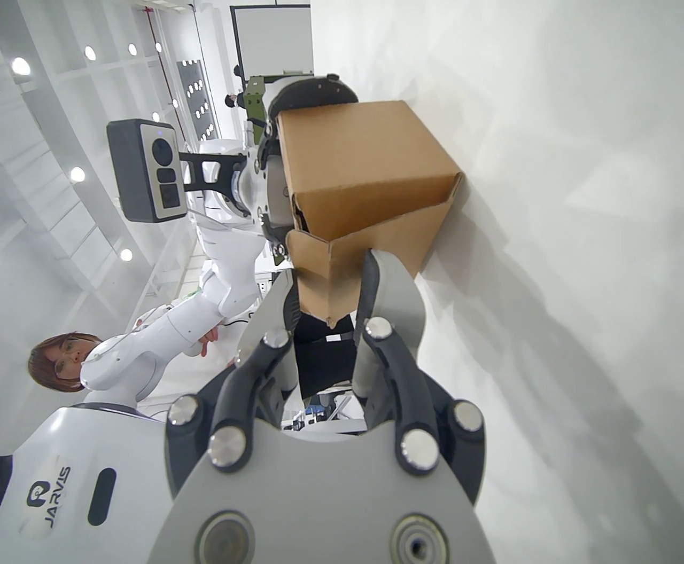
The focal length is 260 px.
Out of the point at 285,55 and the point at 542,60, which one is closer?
the point at 542,60

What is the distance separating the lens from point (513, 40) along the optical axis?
0.078 meters

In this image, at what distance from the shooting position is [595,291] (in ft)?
0.216

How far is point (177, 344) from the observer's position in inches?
21.03

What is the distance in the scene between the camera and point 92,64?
12.467 ft

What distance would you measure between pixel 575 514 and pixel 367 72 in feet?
0.959

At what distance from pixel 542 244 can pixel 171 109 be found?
7987mm

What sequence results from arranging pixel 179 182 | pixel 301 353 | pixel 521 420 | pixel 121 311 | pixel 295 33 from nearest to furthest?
pixel 521 420, pixel 179 182, pixel 301 353, pixel 295 33, pixel 121 311

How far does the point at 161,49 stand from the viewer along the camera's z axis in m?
5.083

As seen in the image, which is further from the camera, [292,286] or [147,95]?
[147,95]

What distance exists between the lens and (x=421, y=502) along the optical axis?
4.9cm

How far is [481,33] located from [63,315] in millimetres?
5839

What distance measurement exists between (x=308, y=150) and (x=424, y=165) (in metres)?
0.056

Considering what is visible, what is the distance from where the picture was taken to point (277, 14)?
1.072m

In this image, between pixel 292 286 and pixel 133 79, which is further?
pixel 133 79

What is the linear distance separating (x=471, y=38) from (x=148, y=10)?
25.908 feet

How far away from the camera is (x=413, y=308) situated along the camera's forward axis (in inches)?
3.51

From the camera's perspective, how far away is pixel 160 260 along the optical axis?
18.770ft

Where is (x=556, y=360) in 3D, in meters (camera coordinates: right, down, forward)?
(0.074, 0.032, 0.080)

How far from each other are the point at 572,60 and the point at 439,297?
4.69 inches

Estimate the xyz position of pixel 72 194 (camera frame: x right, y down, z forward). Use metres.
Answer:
(-4.457, -1.205, 3.971)

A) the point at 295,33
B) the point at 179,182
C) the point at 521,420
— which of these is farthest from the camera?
the point at 295,33

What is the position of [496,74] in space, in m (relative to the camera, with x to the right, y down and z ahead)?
(0.059, -0.070, 0.088)
